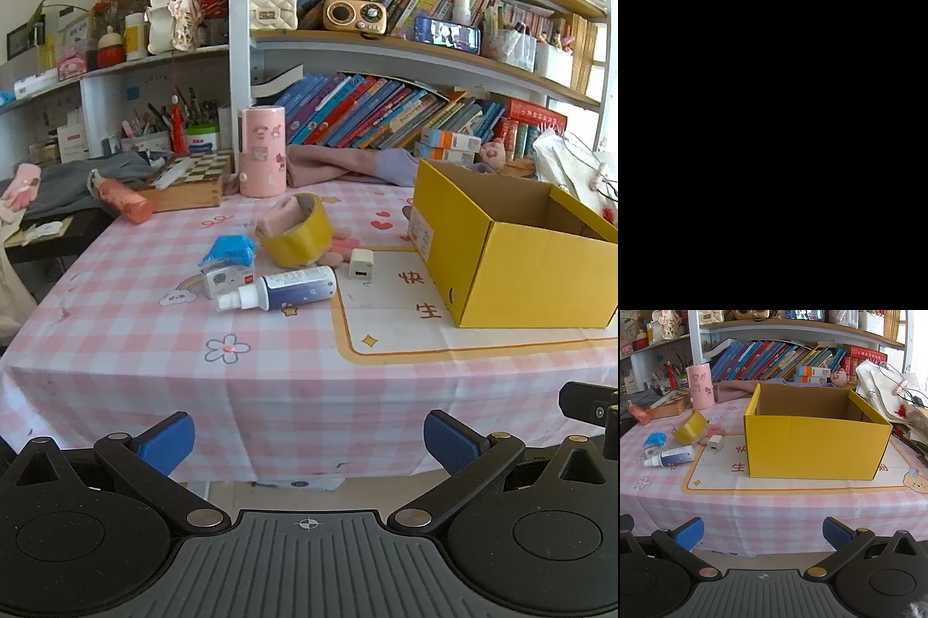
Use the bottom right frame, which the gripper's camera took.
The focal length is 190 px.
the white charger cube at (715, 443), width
0.036 metres.
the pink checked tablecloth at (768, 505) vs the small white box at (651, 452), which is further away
The small white box.
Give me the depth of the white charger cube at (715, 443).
0.384 metres.
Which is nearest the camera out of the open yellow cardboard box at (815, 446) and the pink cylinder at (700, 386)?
The open yellow cardboard box.
